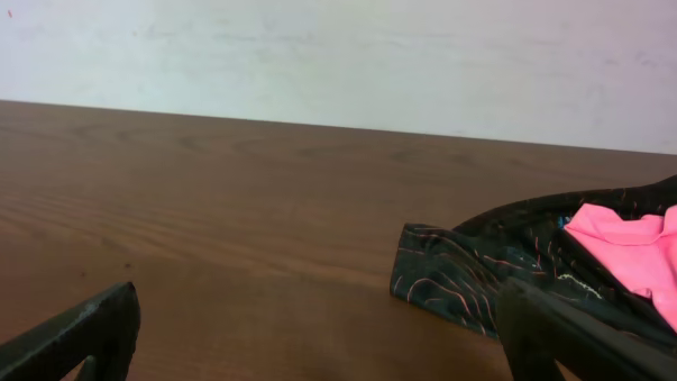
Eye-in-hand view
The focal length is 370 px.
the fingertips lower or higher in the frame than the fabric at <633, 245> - lower
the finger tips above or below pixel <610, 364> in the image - above
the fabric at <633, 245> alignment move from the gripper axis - right 0.308 m, down 0.134 m
